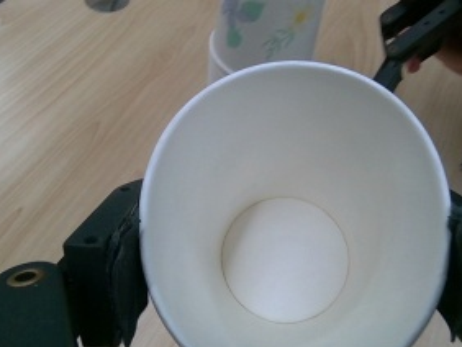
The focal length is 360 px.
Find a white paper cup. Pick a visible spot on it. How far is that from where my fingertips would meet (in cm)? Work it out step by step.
Where the fingertips would meet: pixel (273, 202), depth: about 11.2 cm
White paper cup: pixel (294, 208), depth: about 14.2 cm
Ahead = object depth - fingertip depth = 14.2 - 11.2 = 3.0 cm
Right of the fingertips: about 1.1 cm
Down from the fingertips: about 0.3 cm
Total distance = sqrt(ahead^2 + right^2 + down^2) = sqrt(3.0^2 + 1.1^2 + 0.3^2) = 3.2 cm
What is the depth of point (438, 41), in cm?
22.9
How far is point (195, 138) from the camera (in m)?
0.093
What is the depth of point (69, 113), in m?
0.323
